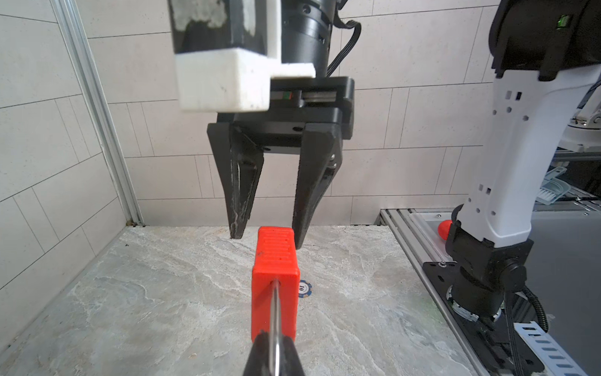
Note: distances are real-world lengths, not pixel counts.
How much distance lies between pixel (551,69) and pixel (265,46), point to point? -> 30.1 cm or so.
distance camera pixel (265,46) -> Around 10.5 cm.
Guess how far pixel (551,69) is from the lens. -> About 27.4 cm.
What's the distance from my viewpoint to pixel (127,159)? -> Maybe 64.2 cm.
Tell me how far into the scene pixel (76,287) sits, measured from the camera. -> The camera is 45.3 cm from pixel (76,287).
